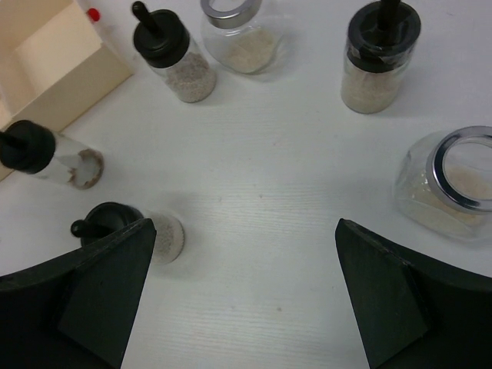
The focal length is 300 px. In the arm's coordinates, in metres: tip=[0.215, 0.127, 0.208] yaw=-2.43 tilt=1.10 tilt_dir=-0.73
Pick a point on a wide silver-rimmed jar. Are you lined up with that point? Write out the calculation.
Wide silver-rimmed jar: pixel (241, 30)
Where the gripper would land if it went straight down: (292, 242)
Offset right in the picture ≈ -0.039 m
Offset up in the picture ≈ 0.230 m
Picture right, in the arm's axes = (cos(yaw), sin(yaw)) = (cos(-2.43), sin(-2.43)) = (-0.757, -0.653)
Picture up, in the arm's axes = (-sin(yaw), cos(yaw)) = (0.653, -0.757)
Move = offset right × picture right + offset up × picture up = -0.039 × (-0.757, -0.653) + 0.230 × (0.653, -0.757) = (0.180, -0.149) m
New position = tip + move = (0.215, 0.127) + (0.180, -0.149) = (0.395, -0.022) m
Length of the move = √(0.180² + (-0.149)²) = 0.234 m
Lined up (within 0.02 m)? 0.234 ≥ 0.02, so no
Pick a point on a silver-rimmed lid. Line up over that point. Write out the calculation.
Silver-rimmed lid: pixel (229, 19)
Where the gripper would land if it went straight down: (292, 242)
Offset right in the picture ≈ -0.048 m
Offset up in the picture ≈ 0.231 m
Picture right, in the arm's axes = (cos(yaw), sin(yaw)) = (cos(-2.43), sin(-2.43)) = (-0.757, -0.653)
Picture up, in the arm's axes = (-sin(yaw), cos(yaw)) = (0.653, -0.757)
Move = offset right × picture right + offset up × picture up = -0.048 × (-0.757, -0.653) + 0.231 × (0.653, -0.757) = (0.187, -0.144) m
New position = tip + move = (0.215, 0.127) + (0.187, -0.144) = (0.402, -0.017) m
Length of the move = √(0.187² + (-0.144)²) = 0.236 m
Lined up before the move (within 0.02 m)? 0.236 ≥ 0.02, so no
